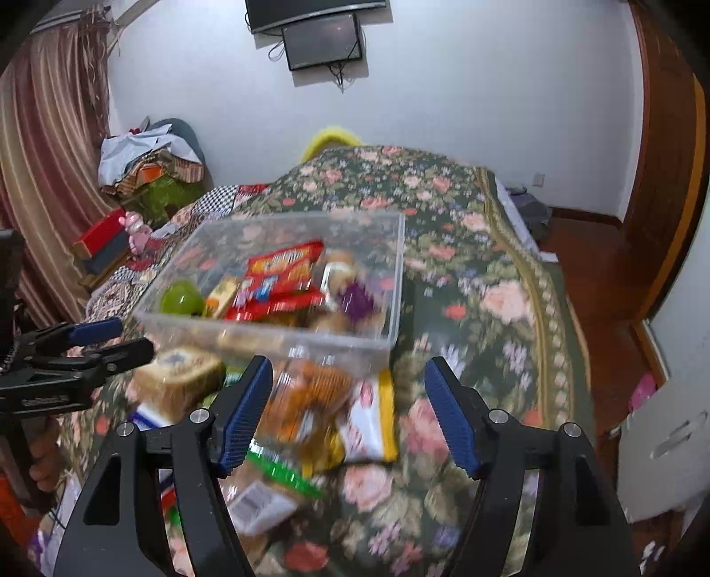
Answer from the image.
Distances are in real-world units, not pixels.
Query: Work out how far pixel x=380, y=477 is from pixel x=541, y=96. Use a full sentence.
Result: The 3D distance between pixel x=380, y=477 and pixel x=541, y=96 comes to 1815 millimetres.
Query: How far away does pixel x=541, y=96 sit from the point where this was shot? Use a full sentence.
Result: The estimated depth of pixel x=541, y=96 from the camera is 938 millimetres.
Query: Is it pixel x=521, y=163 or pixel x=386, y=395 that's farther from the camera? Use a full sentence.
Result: Between pixel x=386, y=395 and pixel x=521, y=163, the one that lies farther from the camera is pixel x=521, y=163.
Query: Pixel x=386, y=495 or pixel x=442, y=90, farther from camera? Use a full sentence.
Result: In terms of distance to the camera, between pixel x=386, y=495 and pixel x=442, y=90 the larger belongs to pixel x=442, y=90.
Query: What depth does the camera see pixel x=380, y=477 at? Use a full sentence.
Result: The distance between the lens and pixel x=380, y=477 is 160 millimetres.
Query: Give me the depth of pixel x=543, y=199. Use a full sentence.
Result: The picture puts pixel x=543, y=199 at a depth of 1391 millimetres.
